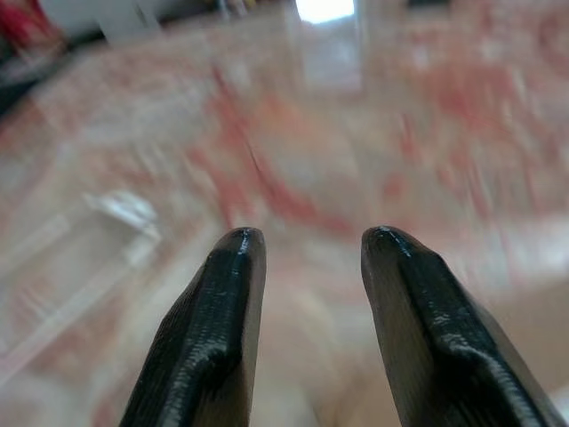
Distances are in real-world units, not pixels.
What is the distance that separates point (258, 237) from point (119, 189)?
30.4 centimetres

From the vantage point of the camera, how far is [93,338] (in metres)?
0.23

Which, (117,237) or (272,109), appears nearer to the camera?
(117,237)

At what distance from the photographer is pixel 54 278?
281mm

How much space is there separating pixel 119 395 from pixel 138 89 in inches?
18.45

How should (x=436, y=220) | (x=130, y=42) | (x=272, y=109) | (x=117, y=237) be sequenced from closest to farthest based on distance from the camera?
(x=436, y=220), (x=117, y=237), (x=272, y=109), (x=130, y=42)

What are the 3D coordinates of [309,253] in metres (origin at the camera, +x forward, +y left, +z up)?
(0.247, -0.016, -0.028)

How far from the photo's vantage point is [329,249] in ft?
0.81

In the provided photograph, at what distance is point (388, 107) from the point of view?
0.36 meters

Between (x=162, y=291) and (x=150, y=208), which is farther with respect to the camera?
(x=150, y=208)

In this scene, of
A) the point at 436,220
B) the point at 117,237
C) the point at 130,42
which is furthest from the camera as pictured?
the point at 130,42

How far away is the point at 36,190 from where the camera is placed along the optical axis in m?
0.39

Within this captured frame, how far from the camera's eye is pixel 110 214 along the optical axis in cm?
32.4

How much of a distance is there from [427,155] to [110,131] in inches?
15.05

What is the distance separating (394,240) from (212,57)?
23.08 inches

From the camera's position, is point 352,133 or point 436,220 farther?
point 352,133

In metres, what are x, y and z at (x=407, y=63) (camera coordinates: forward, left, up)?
(0.428, -0.145, 0.179)

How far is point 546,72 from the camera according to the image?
0.35m

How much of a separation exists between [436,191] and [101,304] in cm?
25.5

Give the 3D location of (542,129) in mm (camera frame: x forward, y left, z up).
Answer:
(293, -211, 69)

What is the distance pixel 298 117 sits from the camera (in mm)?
385

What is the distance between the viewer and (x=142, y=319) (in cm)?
23.7

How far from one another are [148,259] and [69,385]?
0.309 ft
